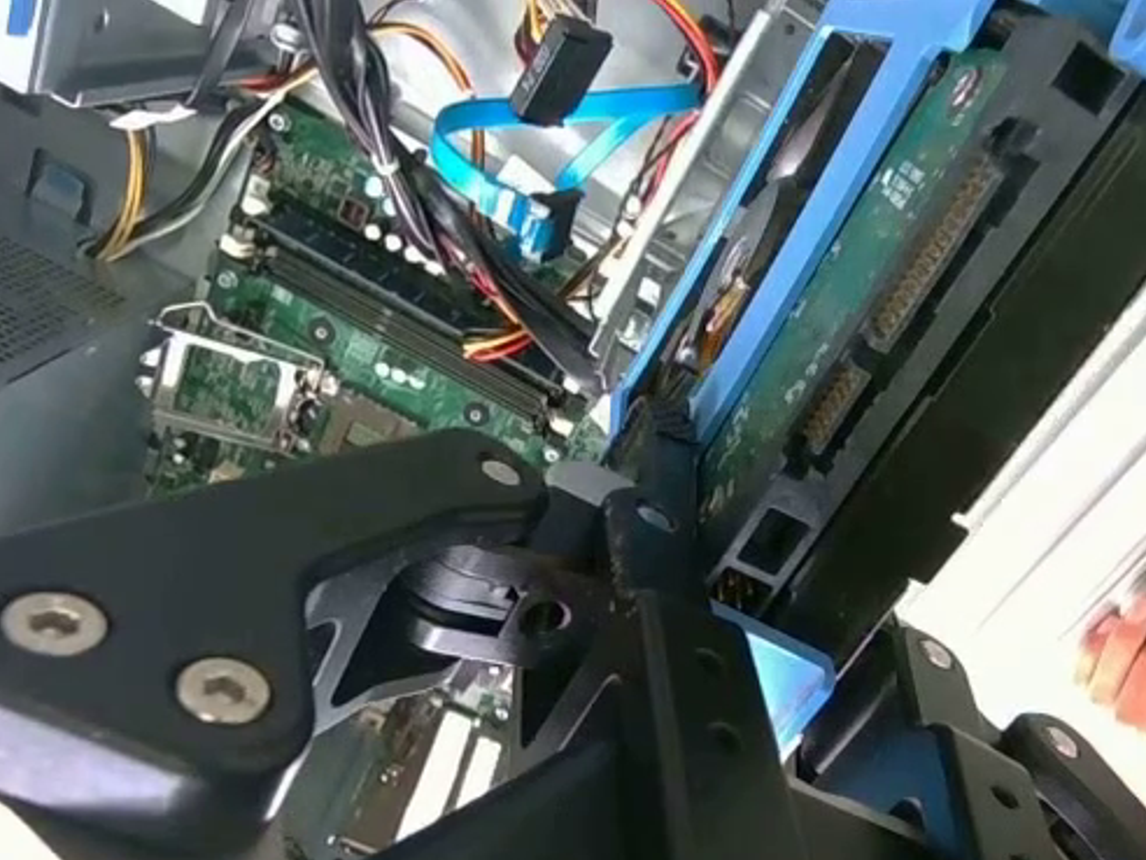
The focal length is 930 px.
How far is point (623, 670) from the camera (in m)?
0.093
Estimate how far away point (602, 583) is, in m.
0.111
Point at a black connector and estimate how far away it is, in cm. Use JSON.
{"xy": [569, 59], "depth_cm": 20.0}
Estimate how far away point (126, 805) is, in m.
0.061
